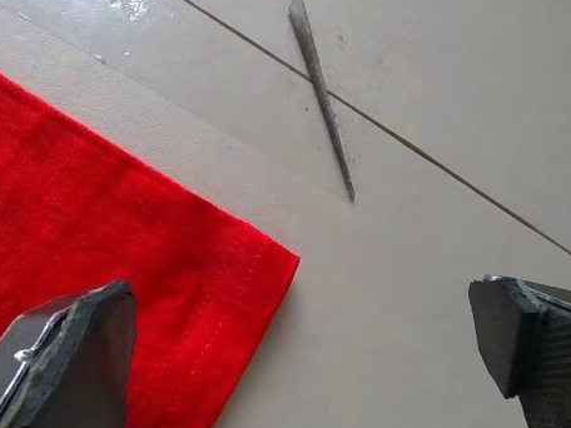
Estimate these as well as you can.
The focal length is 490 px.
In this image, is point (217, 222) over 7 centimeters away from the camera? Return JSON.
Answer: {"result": true}
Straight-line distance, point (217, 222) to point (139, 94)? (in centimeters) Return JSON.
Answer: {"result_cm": 4.4}
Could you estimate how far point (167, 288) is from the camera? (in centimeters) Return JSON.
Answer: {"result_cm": 12.5}
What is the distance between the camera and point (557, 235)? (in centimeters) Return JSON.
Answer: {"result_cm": 18.6}
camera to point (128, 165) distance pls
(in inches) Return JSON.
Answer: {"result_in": 5.0}
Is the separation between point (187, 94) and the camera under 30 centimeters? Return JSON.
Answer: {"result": true}
